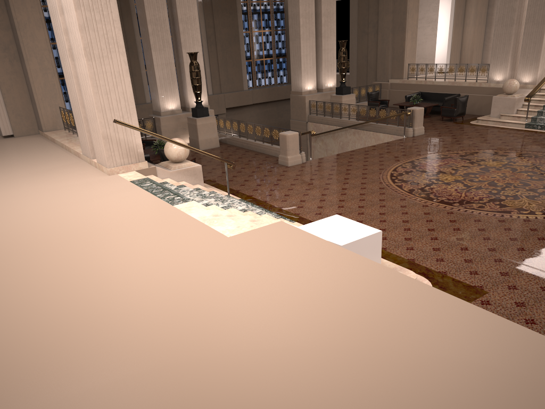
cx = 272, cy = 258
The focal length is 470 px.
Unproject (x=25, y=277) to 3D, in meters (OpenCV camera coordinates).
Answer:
(-2.52, 0.20, 4.78)

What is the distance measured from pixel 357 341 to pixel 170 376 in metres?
1.36

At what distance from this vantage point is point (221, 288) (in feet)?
14.1

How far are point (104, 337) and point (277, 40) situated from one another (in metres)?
24.5

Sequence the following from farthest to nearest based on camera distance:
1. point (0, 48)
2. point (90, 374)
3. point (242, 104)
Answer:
1. point (242, 104)
2. point (0, 48)
3. point (90, 374)

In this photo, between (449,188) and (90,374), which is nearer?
(90,374)

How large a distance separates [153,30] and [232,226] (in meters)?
11.1

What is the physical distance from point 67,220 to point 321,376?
4.63 m

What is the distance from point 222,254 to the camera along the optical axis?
16.4 feet

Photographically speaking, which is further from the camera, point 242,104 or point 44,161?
point 242,104

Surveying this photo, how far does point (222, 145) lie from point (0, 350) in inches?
485

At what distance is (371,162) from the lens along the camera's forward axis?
12.0m

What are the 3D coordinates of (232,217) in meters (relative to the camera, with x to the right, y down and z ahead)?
(-0.55, -0.57, 6.46)

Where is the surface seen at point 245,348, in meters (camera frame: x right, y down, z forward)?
(-0.20, 0.66, 3.45)

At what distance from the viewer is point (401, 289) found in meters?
4.09

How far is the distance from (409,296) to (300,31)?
15.7 m

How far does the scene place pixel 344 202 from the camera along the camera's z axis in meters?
9.28

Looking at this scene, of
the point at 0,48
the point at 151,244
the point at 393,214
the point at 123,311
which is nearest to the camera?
the point at 123,311

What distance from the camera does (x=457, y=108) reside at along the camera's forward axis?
16.0 m

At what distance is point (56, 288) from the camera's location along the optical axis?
4.53 m

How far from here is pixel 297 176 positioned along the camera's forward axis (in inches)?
441

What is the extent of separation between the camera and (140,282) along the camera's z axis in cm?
452

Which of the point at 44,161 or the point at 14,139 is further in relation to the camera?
the point at 14,139
